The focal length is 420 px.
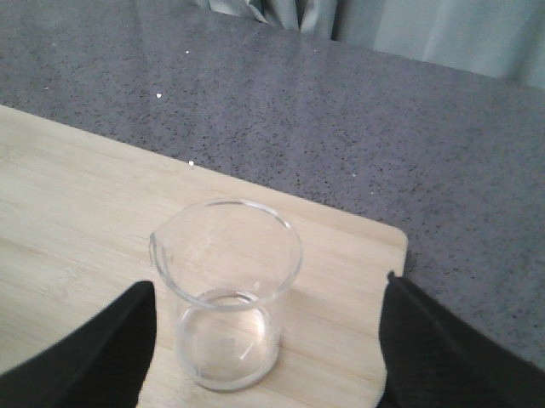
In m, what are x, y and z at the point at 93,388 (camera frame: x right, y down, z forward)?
(-0.032, 0.034, 0.074)

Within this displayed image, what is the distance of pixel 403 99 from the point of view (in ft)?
1.360

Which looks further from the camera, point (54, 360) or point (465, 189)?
point (465, 189)

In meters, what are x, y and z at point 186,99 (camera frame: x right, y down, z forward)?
(-0.079, -0.084, 0.370)

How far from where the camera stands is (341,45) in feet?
1.658

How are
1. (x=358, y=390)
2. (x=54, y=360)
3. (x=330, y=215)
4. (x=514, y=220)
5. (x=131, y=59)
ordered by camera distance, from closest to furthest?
(x=54, y=360), (x=358, y=390), (x=330, y=215), (x=514, y=220), (x=131, y=59)

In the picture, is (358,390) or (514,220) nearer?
(358,390)

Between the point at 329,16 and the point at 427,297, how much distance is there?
470 mm

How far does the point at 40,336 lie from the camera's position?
0.562ft

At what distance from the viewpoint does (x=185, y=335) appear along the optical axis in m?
0.174

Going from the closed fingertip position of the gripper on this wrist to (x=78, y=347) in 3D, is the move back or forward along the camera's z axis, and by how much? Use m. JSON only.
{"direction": "back", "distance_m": 0.038}

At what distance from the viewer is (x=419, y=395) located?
0.303ft

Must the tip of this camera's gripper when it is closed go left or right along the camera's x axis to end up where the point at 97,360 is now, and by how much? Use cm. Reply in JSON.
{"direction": "left", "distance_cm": 3.3}

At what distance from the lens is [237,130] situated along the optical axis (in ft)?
1.118

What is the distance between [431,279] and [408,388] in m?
0.152

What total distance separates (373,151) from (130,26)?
328mm

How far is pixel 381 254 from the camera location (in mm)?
224

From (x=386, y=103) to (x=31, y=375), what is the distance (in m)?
0.383

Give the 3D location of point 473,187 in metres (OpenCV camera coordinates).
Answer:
(0.147, -0.006, 0.312)

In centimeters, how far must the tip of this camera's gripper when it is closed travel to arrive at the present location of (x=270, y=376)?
6.4

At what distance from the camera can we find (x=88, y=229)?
0.219m

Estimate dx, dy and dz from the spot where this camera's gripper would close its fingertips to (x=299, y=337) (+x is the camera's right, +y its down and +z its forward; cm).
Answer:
(1.0, 3.0, 6.5)

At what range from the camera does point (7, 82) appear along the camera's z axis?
14.21 inches

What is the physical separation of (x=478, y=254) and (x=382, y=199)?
0.068 metres

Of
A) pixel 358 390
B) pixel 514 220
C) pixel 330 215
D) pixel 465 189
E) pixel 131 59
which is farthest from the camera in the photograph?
pixel 131 59

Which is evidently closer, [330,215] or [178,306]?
[178,306]

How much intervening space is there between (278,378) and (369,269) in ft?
0.249
